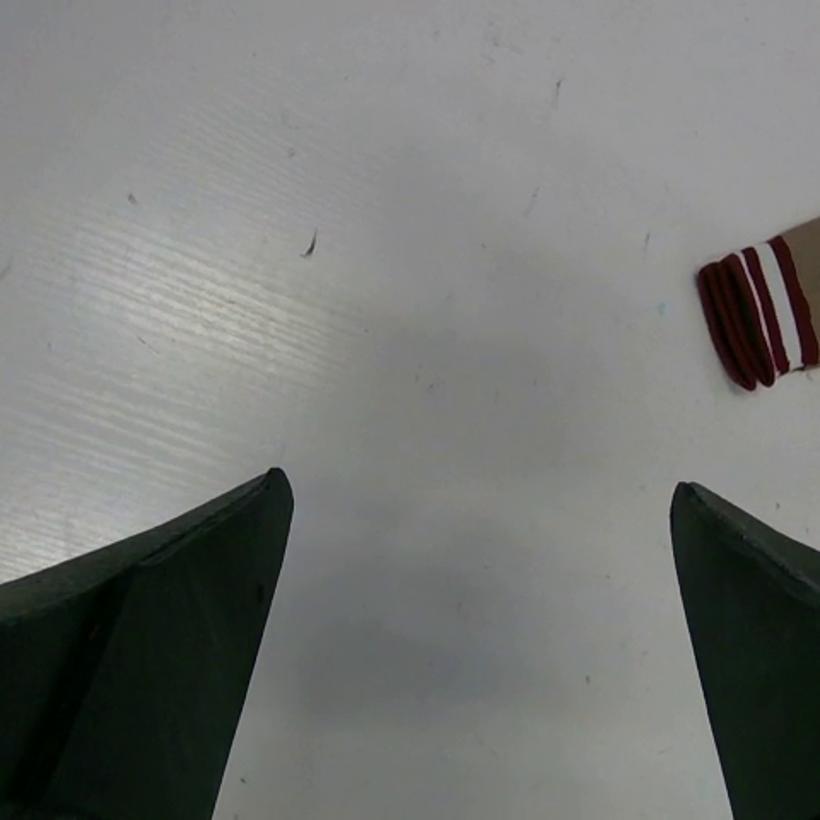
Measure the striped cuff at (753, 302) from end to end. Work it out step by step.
True span ≈ 6.9 cm
Edges: (736, 253), (778, 374)
Apparent span = √((778 − 736)² + (374 − 253)²) = 128 px
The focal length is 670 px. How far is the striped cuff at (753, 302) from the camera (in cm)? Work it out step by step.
Depth = focal length × true span / apparent span = 670 × 6.9 / 128 = 36.1 cm
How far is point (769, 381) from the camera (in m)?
0.349
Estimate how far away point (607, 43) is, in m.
0.331
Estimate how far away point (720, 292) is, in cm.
34.5
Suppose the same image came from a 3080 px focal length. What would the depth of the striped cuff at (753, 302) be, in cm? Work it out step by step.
Depth = focal length × true span / apparent span = 3080 × 6.9 / 128 = 166.0 cm
